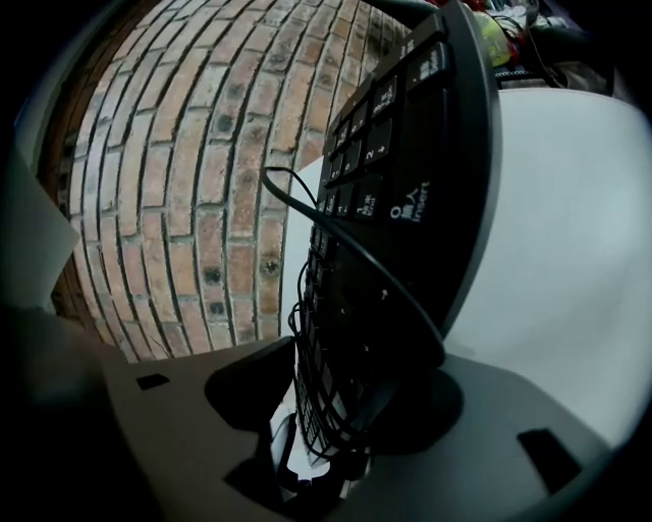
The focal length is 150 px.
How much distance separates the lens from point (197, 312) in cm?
30.1

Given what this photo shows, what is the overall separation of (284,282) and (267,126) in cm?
36.2

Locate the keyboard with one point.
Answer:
[408,194]

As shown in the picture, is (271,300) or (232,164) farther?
(271,300)

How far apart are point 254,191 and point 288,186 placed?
0.253 ft

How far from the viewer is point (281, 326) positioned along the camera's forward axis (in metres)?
0.419

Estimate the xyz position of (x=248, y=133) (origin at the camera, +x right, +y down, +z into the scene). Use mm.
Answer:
(-166, -268, 247)

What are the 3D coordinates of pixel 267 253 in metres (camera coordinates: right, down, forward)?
(-0.140, -0.020, 0.347)

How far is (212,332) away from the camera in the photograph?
331 mm

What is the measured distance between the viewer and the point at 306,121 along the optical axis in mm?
288

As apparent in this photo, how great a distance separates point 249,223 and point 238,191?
0.237 ft

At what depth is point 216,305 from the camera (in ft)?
1.054

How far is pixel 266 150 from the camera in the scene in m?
0.276

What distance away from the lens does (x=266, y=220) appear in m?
0.325

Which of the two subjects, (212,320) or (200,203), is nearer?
(200,203)

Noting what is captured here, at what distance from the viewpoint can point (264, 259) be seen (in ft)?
1.140

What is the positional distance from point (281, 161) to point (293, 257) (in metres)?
0.214
